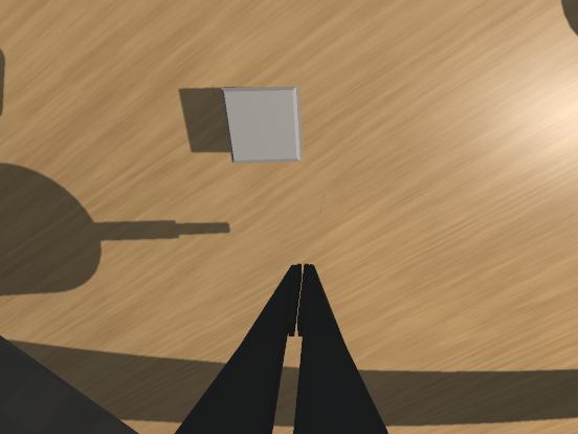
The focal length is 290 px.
* **the cube located at (263,124) sideways correction (cm; use signs: + is right):** -1.5
* **forward fingertip travel left to the spot at (498,279) (cm):** 5.0
* **Euclidean distance to the spot at (526,356) from fingertips (cm):** 19.3
* **fingertips to the spot at (506,250) (cm):** 12.9
* **depth of the cube located at (263,124) (cm):** 11.3
* **the spot at (498,279) sideways distance from gripper (cm; count right as positive):** +11.8
* **Cam view up-or-down from the gripper's centerline for the cube located at (263,124):** up
